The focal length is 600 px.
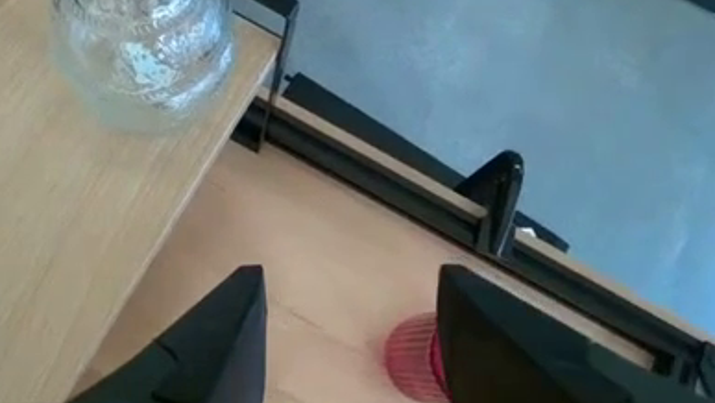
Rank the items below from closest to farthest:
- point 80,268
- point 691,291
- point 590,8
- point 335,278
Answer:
point 80,268 < point 335,278 < point 691,291 < point 590,8

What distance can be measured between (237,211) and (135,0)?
0.243 meters

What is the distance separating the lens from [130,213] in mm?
253

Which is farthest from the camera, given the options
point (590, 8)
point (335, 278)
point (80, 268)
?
point (590, 8)

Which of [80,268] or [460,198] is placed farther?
[460,198]

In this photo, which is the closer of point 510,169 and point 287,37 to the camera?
point 287,37

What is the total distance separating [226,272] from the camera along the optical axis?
401mm

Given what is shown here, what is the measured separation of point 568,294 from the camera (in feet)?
1.452

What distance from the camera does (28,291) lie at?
9.27 inches

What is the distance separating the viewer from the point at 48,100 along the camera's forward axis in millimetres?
258

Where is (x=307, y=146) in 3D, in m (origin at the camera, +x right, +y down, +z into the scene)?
(-0.036, -0.039, 0.425)

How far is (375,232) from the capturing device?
43.3 centimetres

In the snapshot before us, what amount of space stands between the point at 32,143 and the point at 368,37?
1.239m

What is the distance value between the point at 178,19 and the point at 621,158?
1.474 metres

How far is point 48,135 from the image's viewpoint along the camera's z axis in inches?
10.00

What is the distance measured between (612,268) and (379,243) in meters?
1.137

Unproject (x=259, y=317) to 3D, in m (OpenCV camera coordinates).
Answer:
(-0.016, 0.019, 0.097)

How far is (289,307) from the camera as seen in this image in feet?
1.327

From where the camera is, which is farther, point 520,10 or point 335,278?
point 520,10

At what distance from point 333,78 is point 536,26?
1.800ft

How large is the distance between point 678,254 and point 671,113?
0.354 meters

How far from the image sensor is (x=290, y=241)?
1.366 feet

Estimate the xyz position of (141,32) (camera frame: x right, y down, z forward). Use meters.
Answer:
(-0.072, -0.057, 0.193)
